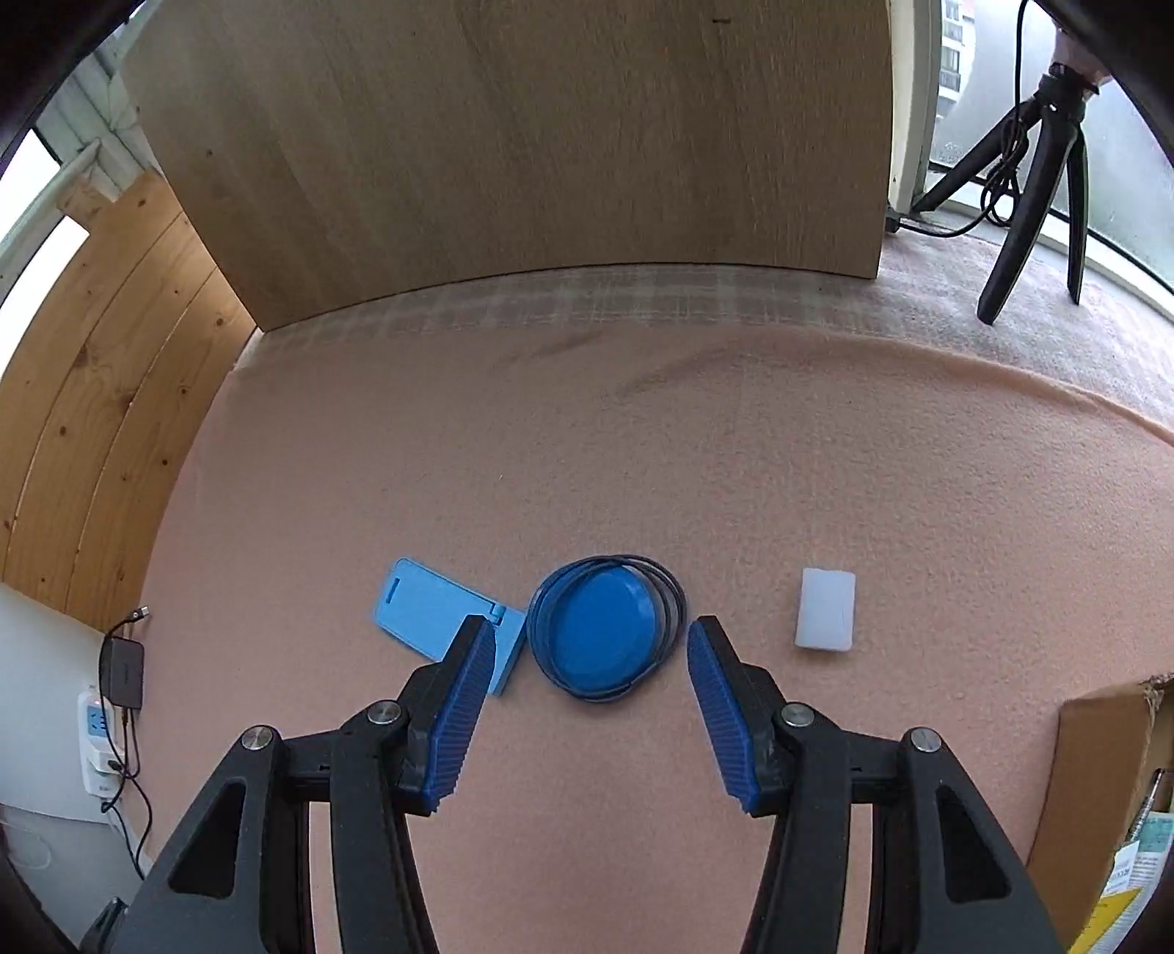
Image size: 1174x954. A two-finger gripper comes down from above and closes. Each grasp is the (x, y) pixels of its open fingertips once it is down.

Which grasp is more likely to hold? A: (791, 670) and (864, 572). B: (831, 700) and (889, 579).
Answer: A

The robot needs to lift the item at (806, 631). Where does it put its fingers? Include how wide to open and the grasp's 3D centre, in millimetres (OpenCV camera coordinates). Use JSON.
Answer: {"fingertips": [[768, 608], [875, 614]], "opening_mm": 44, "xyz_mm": [87, 38, 150]}

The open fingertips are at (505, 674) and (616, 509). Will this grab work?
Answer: No

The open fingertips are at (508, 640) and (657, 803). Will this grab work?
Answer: No

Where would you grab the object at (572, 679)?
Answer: [[547, 707], [666, 537]]

